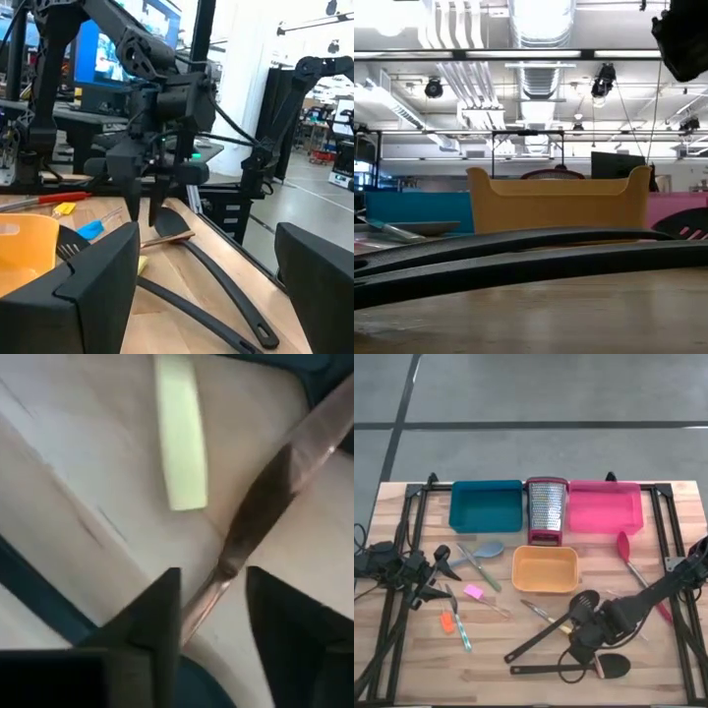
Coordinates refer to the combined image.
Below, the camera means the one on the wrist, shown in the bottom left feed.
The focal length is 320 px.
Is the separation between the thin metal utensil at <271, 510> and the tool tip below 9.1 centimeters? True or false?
True
